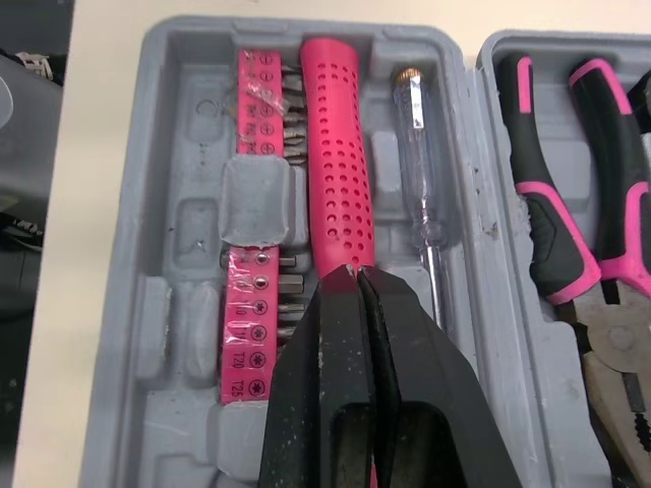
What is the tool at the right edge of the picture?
It is a pair of pliers with black and pink handles.
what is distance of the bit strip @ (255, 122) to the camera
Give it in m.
Around 0.143m.
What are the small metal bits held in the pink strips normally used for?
Driving screws
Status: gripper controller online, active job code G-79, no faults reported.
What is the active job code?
G-79
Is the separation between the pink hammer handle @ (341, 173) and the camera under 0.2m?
Yes
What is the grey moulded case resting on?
A pale tabletop
